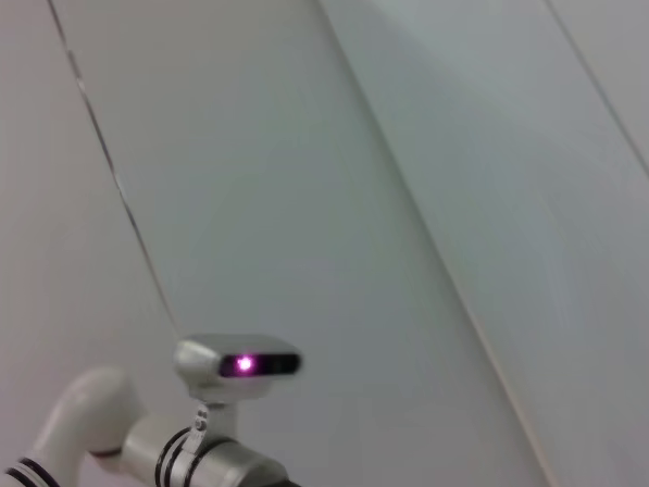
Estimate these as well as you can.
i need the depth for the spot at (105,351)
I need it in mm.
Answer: 728 mm.
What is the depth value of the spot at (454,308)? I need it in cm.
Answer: 81 cm.
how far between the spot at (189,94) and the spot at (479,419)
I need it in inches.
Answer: 21 in.
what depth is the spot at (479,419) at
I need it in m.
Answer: 0.78 m.
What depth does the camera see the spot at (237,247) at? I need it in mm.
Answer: 787 mm.
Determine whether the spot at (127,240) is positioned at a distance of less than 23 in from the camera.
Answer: No.
